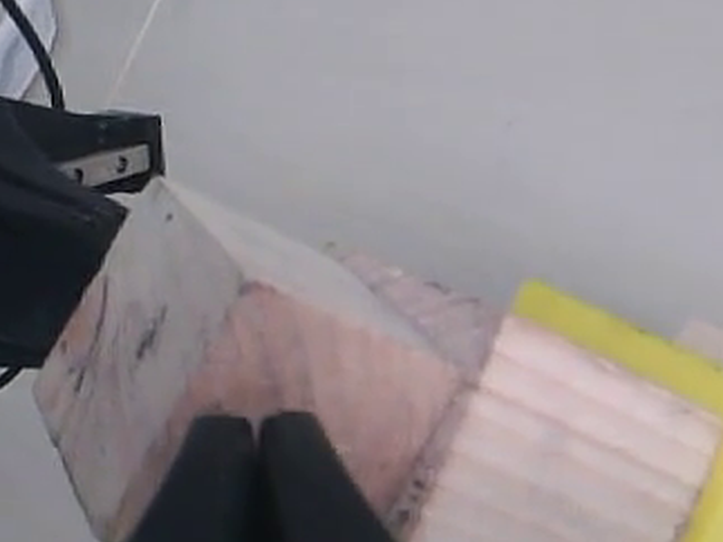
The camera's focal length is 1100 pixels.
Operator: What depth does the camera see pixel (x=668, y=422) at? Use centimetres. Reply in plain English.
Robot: The camera sees pixel (x=668, y=422) at a depth of 17.9 centimetres.
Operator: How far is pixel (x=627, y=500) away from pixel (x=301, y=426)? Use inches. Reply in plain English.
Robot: Pixel (x=627, y=500) and pixel (x=301, y=426) are 3.2 inches apart.
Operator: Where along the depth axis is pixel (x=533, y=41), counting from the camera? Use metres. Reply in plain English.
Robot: In camera coordinates, pixel (x=533, y=41) has a depth of 0.481 metres.
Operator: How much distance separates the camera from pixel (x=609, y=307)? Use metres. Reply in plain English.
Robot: The camera is separated from pixel (x=609, y=307) by 0.400 metres.
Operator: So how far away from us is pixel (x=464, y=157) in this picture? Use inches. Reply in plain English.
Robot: The distance from the camera to pixel (x=464, y=157) is 19.2 inches.
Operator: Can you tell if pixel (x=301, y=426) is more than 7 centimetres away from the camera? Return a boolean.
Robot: true
